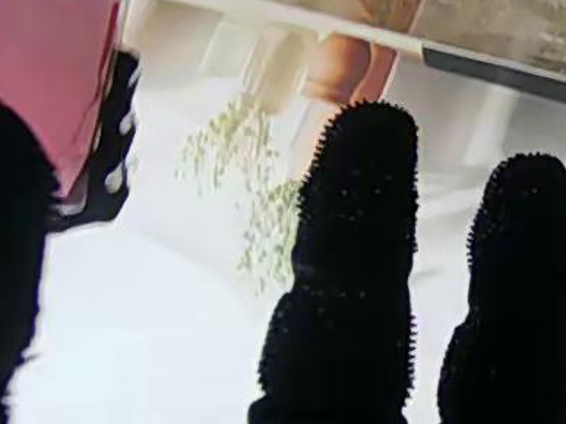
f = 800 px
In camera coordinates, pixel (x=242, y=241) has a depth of 82.0 cm.
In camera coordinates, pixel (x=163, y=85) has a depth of 91.1 cm.
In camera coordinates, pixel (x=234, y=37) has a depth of 84.4 cm.
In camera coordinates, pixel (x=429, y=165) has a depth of 70.6 cm.
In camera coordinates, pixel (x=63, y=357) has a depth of 93.9 cm.
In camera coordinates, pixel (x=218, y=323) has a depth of 81.8 cm.
